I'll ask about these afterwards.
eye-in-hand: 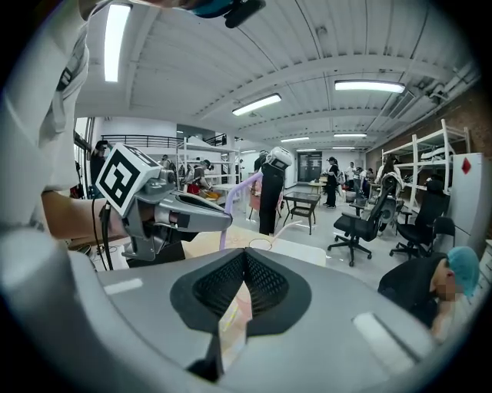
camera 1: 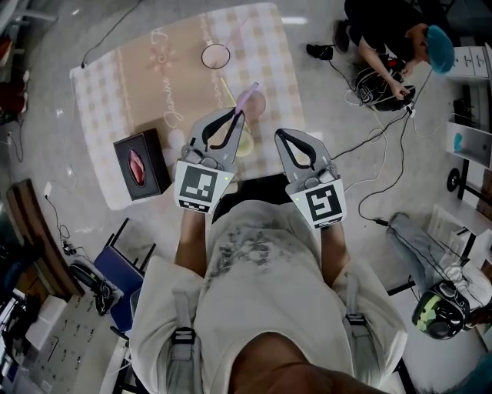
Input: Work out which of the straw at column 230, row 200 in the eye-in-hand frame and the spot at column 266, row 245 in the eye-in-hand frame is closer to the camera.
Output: The straw at column 230, row 200 in the eye-in-hand frame sits closer.
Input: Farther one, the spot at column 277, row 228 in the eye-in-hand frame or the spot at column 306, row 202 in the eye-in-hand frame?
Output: The spot at column 277, row 228 in the eye-in-hand frame.
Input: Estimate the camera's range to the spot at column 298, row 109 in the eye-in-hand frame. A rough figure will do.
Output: Somewhere near 9 ft.
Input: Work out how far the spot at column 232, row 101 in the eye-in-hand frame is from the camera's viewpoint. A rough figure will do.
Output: It's 8 ft away.
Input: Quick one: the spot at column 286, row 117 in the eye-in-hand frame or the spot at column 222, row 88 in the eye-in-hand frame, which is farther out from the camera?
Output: Probably the spot at column 286, row 117 in the eye-in-hand frame.
